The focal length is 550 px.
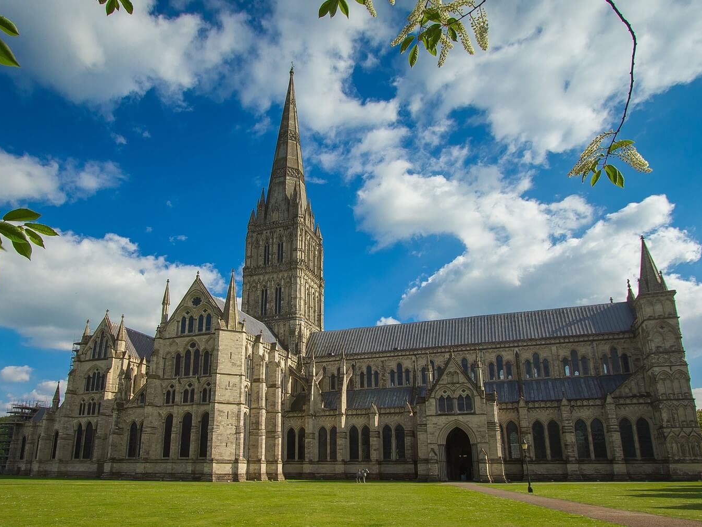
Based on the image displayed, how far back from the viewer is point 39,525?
15.6m

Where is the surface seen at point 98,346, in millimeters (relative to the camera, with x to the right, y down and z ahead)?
(-27686, 9148, 60152)

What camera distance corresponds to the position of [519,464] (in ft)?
155

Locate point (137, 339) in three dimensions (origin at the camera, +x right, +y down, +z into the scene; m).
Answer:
(-25.59, 9.07, 65.77)

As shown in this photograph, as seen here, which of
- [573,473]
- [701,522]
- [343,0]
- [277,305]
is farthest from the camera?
[277,305]

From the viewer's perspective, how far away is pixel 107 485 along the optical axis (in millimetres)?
38491

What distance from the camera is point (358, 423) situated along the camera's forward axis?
52621 millimetres

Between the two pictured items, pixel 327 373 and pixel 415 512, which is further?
pixel 327 373

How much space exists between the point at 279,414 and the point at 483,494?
2835 centimetres

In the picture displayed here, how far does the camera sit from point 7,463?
69013 mm

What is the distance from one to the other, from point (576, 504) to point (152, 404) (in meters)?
40.5

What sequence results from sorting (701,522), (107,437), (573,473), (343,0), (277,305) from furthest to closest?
(277,305), (107,437), (573,473), (701,522), (343,0)

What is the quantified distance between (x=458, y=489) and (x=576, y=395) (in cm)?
2105

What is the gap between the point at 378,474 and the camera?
50.0 metres

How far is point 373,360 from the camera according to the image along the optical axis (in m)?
61.4

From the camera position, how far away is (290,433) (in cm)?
5480

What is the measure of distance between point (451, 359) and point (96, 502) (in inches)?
1262

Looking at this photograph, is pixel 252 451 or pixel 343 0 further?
pixel 252 451

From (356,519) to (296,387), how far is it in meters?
43.3

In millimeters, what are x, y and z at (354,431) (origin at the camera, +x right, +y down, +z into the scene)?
(371, 16124, 52622)

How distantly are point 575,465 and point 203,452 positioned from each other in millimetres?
32338

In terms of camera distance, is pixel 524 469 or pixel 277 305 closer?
pixel 524 469

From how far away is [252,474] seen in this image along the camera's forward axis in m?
50.3
